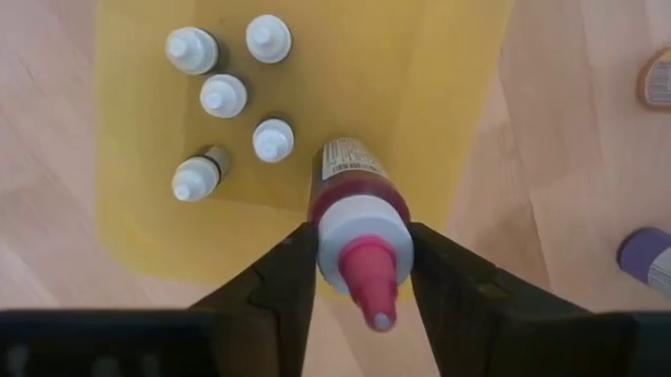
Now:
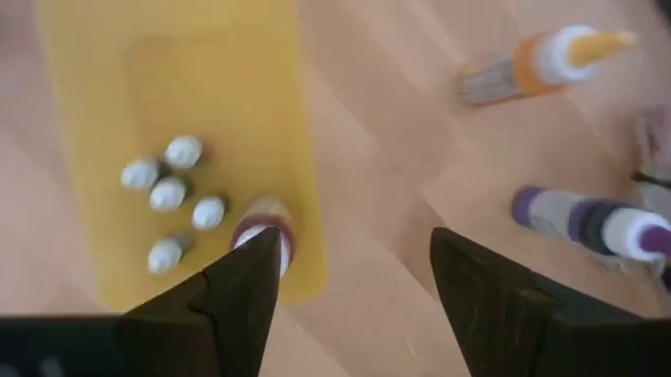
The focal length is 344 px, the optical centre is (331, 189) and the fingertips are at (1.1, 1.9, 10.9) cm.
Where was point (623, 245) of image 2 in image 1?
out of view
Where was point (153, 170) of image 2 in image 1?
[214, 51]
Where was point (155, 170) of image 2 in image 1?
[216, 52]
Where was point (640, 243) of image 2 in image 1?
out of view
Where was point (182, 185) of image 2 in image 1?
[243, 90]
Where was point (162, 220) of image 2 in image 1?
[207, 127]
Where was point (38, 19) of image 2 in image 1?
out of view
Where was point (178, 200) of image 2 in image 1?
[236, 109]
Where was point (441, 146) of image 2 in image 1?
[580, 146]
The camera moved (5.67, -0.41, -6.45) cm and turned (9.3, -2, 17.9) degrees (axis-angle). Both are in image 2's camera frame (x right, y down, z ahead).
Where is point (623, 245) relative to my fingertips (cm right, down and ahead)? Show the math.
Same point in image 1: out of view, so can't triangulate
Depth ≈ 19.0 cm
Right of the camera ≈ 16.3 cm
Down from the camera ≈ 3.1 cm
From the fingertips = (right, down, depth) − fingertips = (16.3, 3.1, 19.0) − (1.1, 1.9, 10.9) = (15.2, 1.2, 8.1) cm
If I closed now, would that point be between the fingertips? no
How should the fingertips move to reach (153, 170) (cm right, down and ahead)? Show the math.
Same point in image 1: (214, 51)
Lens distortion: small
Without the rotation = (214, 51) rotated by (-9.3, 2, -17.9) degrees = (205, 151)
Parallax in x = 205 − 153 = 52 px
Pixels from centre = 205 − 331 = -126 px
Depth = (focal length × move right − pixels from centre × move ahead) ÷ parallax = (344 × 5.67 − (-126) × (-6.45)) ÷ 52 = (1950.48 − 812.7) ÷ 52 = 1137.78 ÷ 52 = 21.9 cm
Right of the camera = (x − centre x) × depth ÷ focal length = (153 − 331) × 21.9 ÷ 344 = -11.3 cm
Down from the camera = (y − centre y) × depth ÷ focal length = (170 − 189) × 21.9 ÷ 344 = -1.2 cm
From the fingertips = (right, down, depth) − fingertips = (-11.3, -1.2, 21.9) − (1.1, 1.9, 10.9) = (-12.4, -3.1, 11.0) cm
If I closed now, would that point be between the fingertips? no
